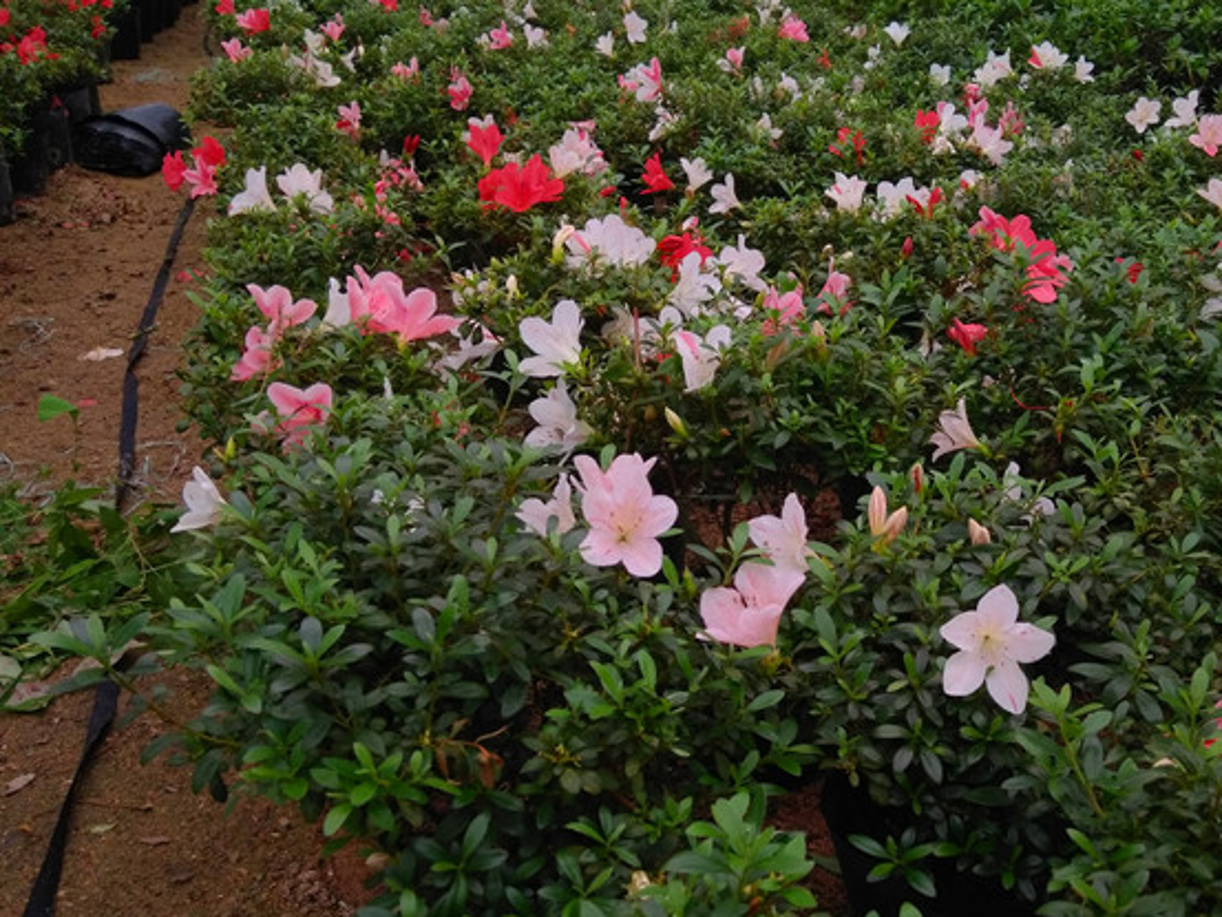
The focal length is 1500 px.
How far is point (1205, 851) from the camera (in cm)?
78.8
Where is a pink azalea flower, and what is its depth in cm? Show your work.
Pixel: (993, 650)
Edges: (997, 705), (1004, 584)
Span in the image = √((1004 - 997)² + (705 - 584)²) = 121 px
Real span ≈ 7.1 cm
Distance from the camera = focal length · real span / span in the image = 1500 · 7.1 / 121 = 88.0 cm
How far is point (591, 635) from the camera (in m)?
0.883
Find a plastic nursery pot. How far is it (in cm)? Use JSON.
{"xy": [951, 884], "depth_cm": 97.8}
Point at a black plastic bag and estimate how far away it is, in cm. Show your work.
Pixel: (131, 140)
Edges: (76, 151), (186, 129)
Span in the image = √((186 - 76)² + (151 - 129)²) = 112 px
Real span ≈ 20.0 cm
Distance from the camera = focal length · real span / span in the image = 1500 · 20.0 / 112 = 267.9 cm
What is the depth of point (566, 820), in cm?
87.4
